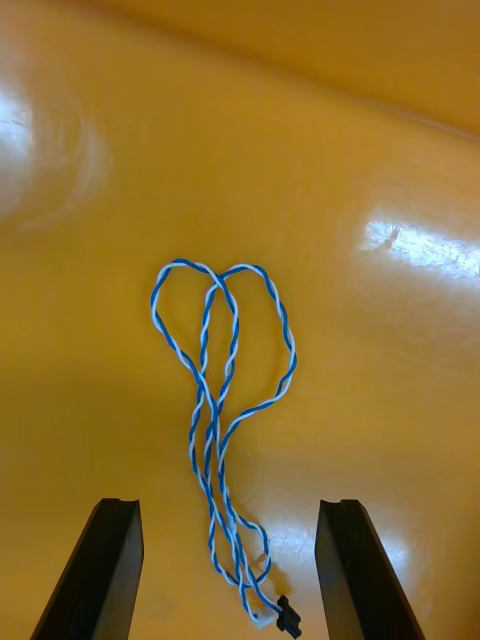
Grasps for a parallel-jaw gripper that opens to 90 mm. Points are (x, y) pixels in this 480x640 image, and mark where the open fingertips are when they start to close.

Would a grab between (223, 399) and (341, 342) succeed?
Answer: No

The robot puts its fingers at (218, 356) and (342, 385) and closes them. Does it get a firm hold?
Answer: Yes

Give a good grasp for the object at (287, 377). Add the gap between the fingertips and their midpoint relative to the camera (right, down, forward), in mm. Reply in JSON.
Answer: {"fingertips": [[246, 360], [321, 380]], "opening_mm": 27, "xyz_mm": [18, 17, 133]}

